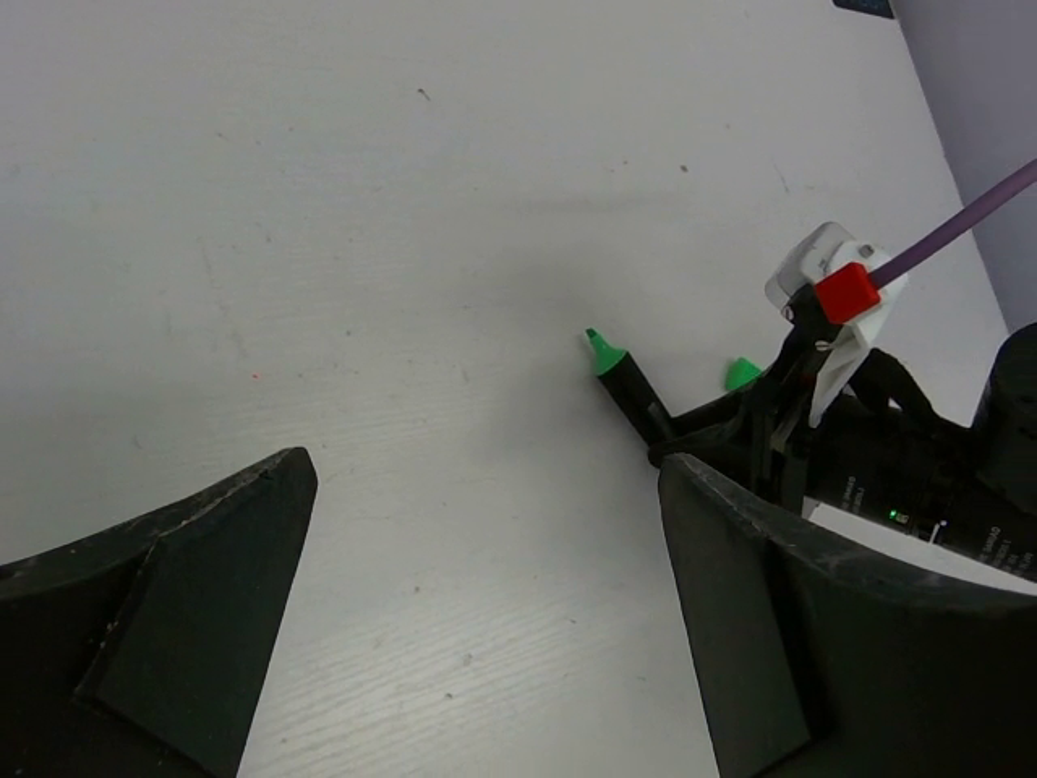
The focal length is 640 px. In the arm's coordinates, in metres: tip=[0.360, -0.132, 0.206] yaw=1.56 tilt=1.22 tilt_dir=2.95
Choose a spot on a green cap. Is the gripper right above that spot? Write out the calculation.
Green cap: pixel (606, 355)
Where the gripper would land: (326, 529)
Error right in the image ≈ 0.160 m
Error up in the image ≈ 0.112 m
Image right, in the arm's axes = (cos(yaw), sin(yaw)) = (cos(1.56), sin(1.56)) = (0.011, 1.000)
Image up, in the arm's axes = (-sin(yaw), cos(yaw)) = (-1.000, 0.011)
Move = error right × image right + error up × image up = 0.160 × (0.011, 1.000) + 0.112 × (-1.000, 0.011) = (-0.110, 0.161) m
New position = tip + move = (0.360, -0.132) + (-0.110, 0.161) = (0.250, 0.029) m
Length of the move = √((-0.110)² + 0.161²) = 0.195 m
Lined up (within 0.02 m)? 0.195 ≥ 0.02, so no
